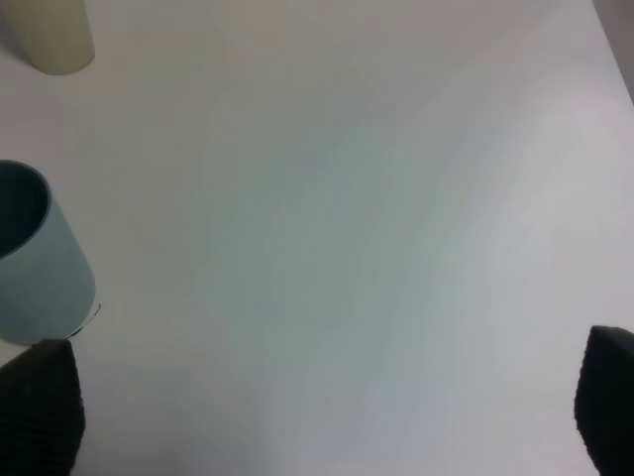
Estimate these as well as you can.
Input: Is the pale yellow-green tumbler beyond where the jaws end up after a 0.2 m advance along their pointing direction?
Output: yes
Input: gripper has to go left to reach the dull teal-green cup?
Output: yes
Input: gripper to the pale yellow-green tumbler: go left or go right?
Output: left
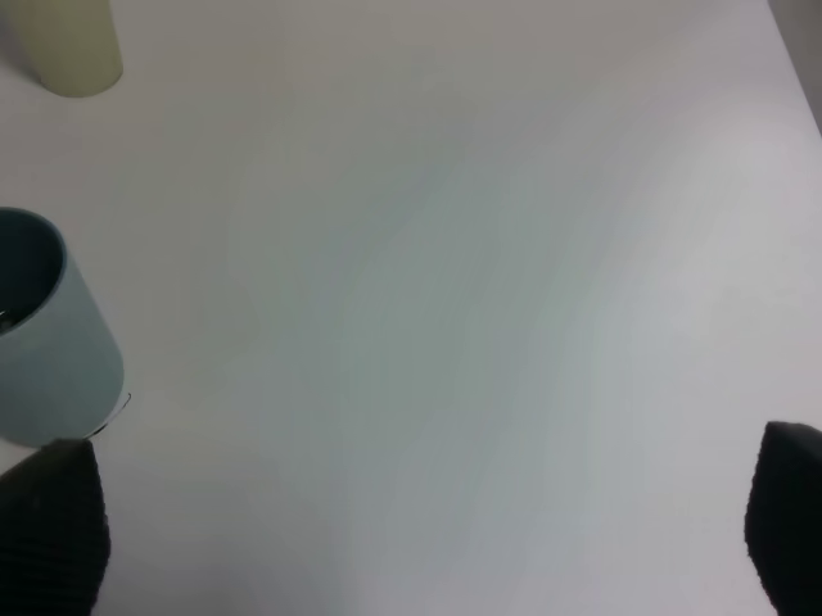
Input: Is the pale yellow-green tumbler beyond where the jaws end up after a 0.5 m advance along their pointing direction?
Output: no
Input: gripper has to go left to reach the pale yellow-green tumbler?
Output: yes
